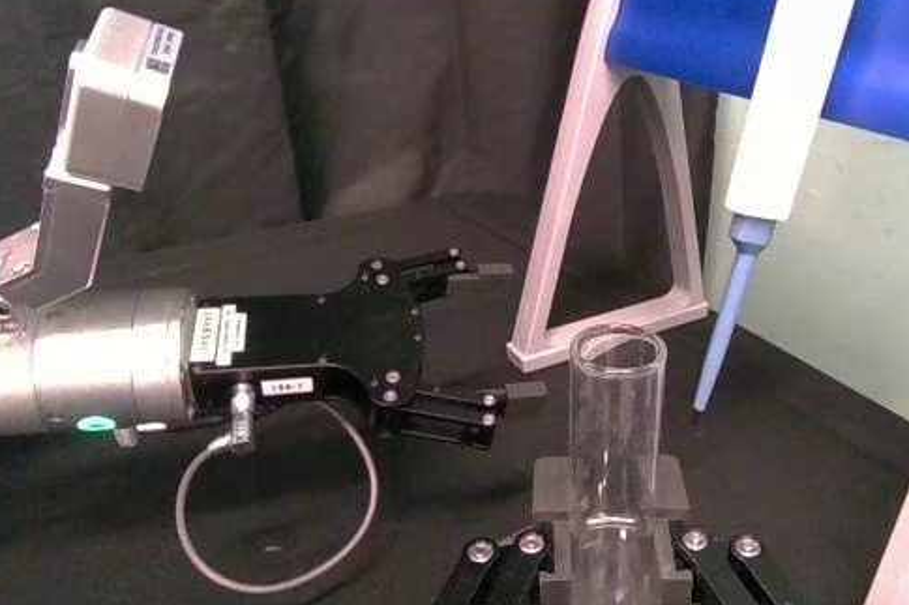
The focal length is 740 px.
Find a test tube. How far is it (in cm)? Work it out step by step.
Pixel: (611, 478)
Edge pixels: (572, 476), (655, 476)
Size in pixels = 655 − 572 = 83 px
Physical size ≈ 1.6 cm
Depth = focal length × physical size ÷ size in pixels = 740 × 1.6 ÷ 83 = 14.3 cm
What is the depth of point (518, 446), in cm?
43.9
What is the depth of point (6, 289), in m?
0.258
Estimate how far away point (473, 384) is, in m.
0.494
